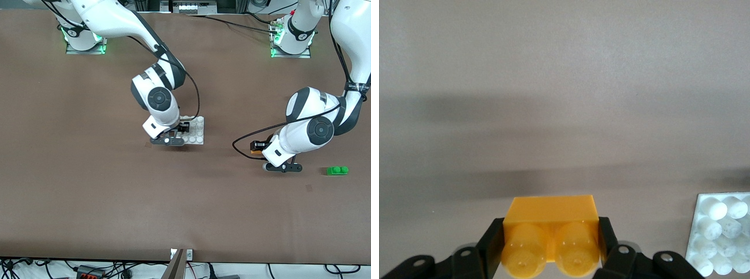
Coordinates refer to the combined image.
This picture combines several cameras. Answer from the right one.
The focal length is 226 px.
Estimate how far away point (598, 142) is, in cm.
27.7
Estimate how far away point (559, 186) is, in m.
0.286
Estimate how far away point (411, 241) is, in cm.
27.8
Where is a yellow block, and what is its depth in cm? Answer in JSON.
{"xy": [551, 218], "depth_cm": 14.8}
